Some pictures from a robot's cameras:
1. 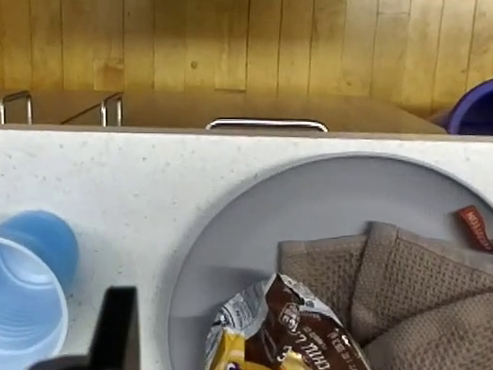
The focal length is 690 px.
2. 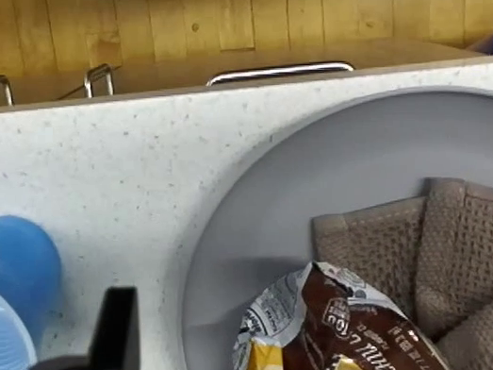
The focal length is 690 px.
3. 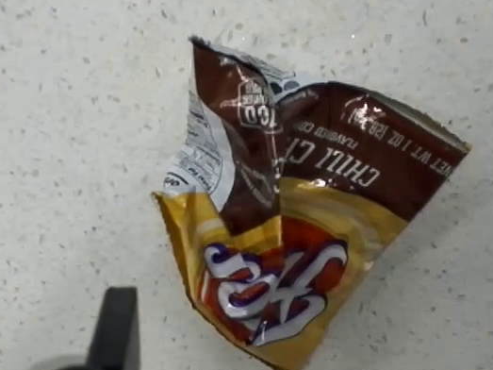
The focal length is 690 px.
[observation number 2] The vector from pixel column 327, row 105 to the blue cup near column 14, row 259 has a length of 0.18 m.
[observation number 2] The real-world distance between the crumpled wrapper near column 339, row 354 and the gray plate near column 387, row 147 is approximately 0.11 m.
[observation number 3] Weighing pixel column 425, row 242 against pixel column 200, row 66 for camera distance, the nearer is pixel column 200, row 66.
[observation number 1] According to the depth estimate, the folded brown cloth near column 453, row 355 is 0.44 m from the camera.
